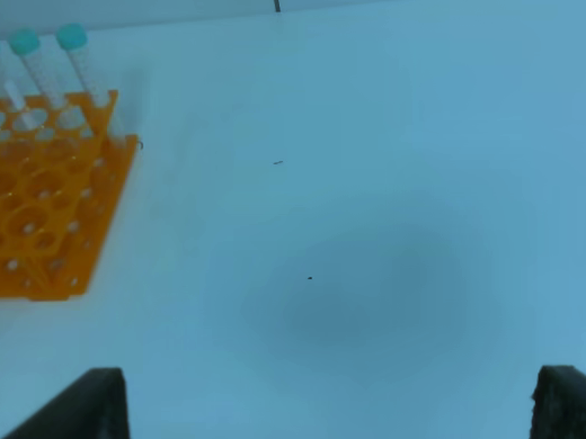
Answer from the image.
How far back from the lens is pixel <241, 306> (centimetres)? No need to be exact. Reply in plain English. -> From where the picture was taken, pixel <241, 306> is about 46 cm away.
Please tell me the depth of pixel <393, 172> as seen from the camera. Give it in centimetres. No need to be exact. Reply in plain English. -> Looking through the camera, pixel <393, 172> is about 53 cm away.
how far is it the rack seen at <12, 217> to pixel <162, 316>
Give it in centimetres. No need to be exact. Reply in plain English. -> The estimated distance from pixel <162, 316> to the rack seen at <12, 217> is 12 cm.
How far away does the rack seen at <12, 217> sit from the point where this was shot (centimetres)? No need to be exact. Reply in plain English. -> The camera sees the rack seen at <12, 217> at a depth of 47 cm.
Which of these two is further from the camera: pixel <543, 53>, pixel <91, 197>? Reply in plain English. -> Of pixel <543, 53> and pixel <91, 197>, the one farther from the camera is pixel <543, 53>.
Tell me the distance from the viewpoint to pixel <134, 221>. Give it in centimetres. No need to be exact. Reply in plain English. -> Pixel <134, 221> sits 53 cm from the camera.
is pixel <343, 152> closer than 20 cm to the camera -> no
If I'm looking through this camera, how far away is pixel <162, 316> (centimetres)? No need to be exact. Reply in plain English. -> As far as I can tell, pixel <162, 316> is 46 cm from the camera.
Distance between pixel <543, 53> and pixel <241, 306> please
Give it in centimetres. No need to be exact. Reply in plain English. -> Pixel <543, 53> and pixel <241, 306> sit about 35 cm from each other.
